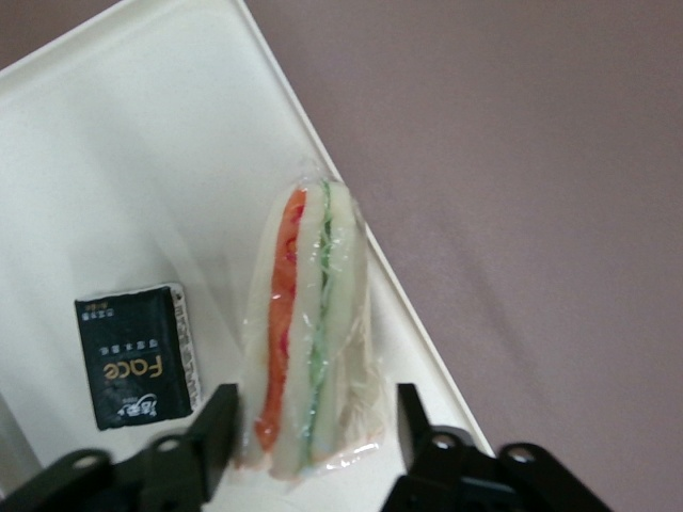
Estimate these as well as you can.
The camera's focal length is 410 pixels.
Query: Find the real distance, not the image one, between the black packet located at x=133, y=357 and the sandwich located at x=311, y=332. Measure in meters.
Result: around 0.115 m
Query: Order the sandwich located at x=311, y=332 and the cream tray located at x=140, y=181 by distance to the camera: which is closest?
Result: the sandwich
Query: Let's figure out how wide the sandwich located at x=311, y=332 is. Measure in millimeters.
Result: around 59 mm
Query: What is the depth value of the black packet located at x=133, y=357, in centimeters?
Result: around 22.2 cm
